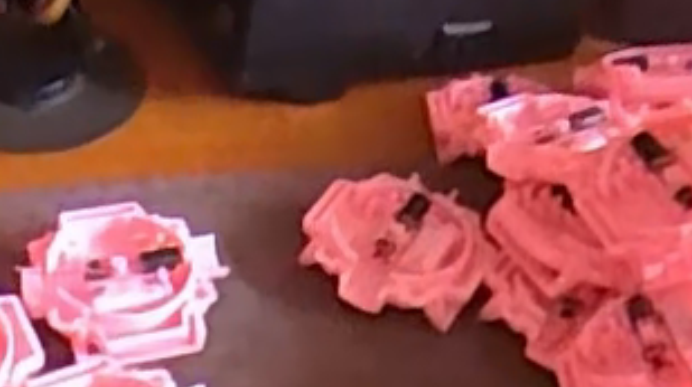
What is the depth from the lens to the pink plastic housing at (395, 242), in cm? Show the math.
Opposite edges: (300, 252), (491, 252)
Actual size across the view ≈ 5.7 cm
Size in the image = 491 − 300 = 191 px
Focal length ≈ 1320 px
Depth = focal length × actual size / size in the image = 1320 × 5.7 / 191 = 39.4 cm
